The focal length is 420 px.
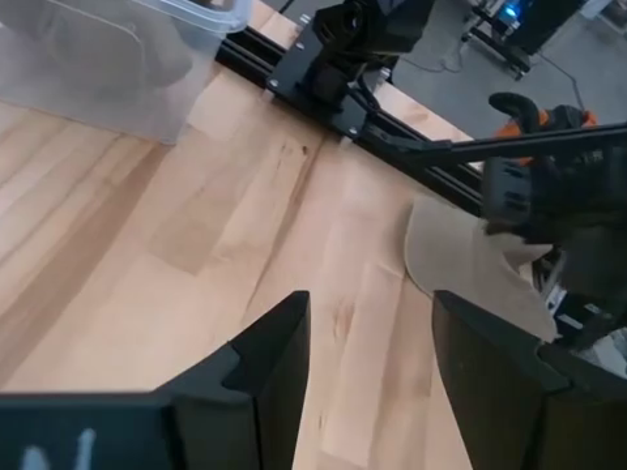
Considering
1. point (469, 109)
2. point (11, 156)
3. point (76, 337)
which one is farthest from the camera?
point (469, 109)

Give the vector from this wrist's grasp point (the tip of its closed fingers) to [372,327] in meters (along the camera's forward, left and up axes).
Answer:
(0.289, -0.041, -0.067)

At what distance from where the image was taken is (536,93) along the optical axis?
371.5 centimetres

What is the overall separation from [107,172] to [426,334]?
33.2 cm

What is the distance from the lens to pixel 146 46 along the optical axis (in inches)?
12.47

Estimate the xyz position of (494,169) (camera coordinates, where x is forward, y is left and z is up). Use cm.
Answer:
(34.8, -15.2, 5.5)

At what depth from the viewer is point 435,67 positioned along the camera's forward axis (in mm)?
3082

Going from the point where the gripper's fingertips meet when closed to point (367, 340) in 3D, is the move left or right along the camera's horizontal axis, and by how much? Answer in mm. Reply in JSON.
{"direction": "right", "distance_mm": 35}

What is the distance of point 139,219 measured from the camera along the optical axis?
13.95 inches

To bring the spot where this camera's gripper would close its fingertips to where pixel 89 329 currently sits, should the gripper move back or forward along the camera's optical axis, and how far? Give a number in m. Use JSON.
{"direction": "forward", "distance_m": 0.185}

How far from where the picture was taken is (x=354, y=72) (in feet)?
1.59

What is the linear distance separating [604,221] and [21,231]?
1.420 feet

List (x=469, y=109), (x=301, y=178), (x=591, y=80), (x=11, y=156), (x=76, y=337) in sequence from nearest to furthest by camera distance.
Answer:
(x=76, y=337)
(x=11, y=156)
(x=301, y=178)
(x=469, y=109)
(x=591, y=80)

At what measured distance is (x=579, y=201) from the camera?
32.6 cm

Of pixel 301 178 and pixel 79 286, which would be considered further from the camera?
pixel 301 178

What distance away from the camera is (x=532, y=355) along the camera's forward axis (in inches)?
2.63

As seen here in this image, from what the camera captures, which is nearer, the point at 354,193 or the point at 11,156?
the point at 11,156

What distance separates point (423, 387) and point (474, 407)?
33.2 centimetres

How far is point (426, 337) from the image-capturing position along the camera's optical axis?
0.42m

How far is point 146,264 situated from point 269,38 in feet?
1.28

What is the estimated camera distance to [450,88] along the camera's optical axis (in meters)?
3.00

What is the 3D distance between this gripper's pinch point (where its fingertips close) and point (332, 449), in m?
0.25

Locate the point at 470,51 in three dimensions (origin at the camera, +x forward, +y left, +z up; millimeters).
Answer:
(3561, -1355, 1576)

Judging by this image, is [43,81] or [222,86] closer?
[43,81]

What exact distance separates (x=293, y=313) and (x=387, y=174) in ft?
1.54

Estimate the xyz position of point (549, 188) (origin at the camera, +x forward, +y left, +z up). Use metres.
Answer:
(0.352, -0.203, 0.040)

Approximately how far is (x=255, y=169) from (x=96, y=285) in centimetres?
19.4
